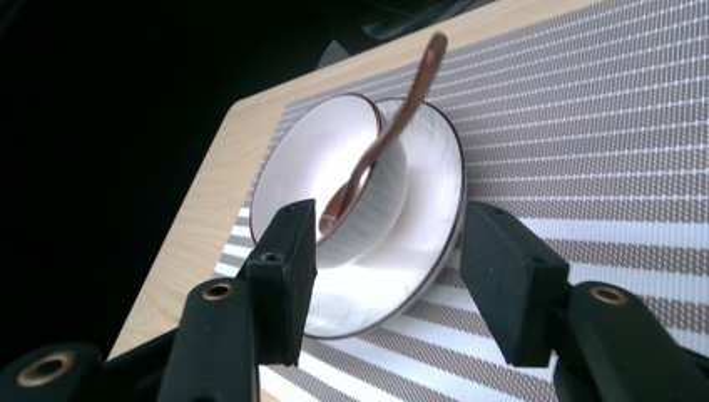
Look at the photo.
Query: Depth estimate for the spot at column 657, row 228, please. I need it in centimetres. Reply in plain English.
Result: Its depth is about 16.1 centimeters.
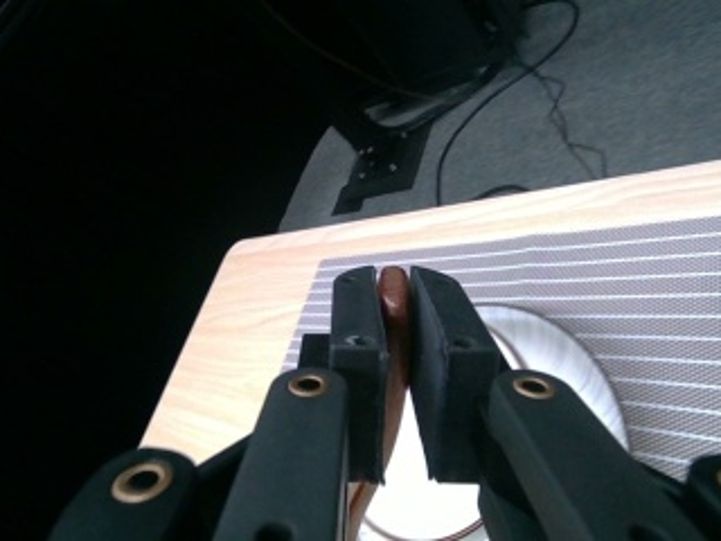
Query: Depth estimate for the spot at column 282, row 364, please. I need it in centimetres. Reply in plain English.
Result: Its depth is about 46.5 centimeters.
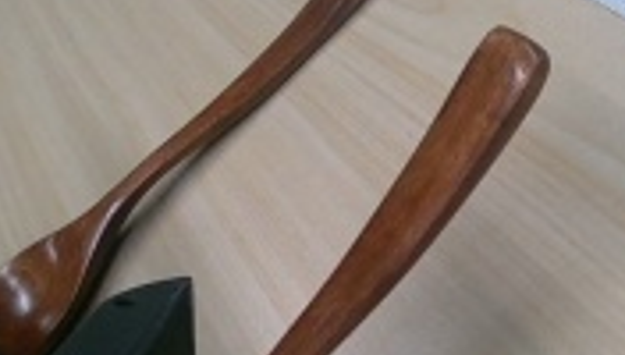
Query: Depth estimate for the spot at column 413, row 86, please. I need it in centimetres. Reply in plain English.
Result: Its depth is about 21.0 centimeters.
